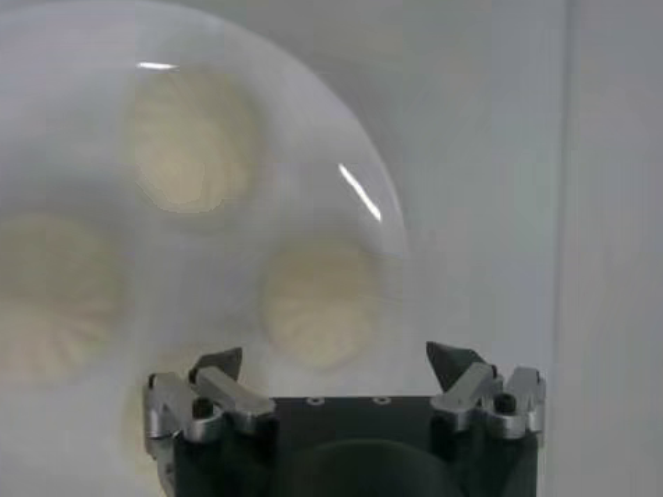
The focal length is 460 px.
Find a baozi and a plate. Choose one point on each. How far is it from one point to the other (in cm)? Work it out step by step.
Baozi: at (319, 304), depth: about 30.5 cm
Plate: at (21, 125), depth: about 23.1 cm
Offset across the image: about 18.2 cm
Depth offset = 30.5 - 23.1 = 7.4 cm
Straight-line distance = sqrt(offset across the image^2 + depth offset^2) = sqrt(18.2^2 + 7.4^2) = 19.6 cm
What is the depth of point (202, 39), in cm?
25.9
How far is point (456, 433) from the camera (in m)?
0.150
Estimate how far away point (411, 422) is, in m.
0.154
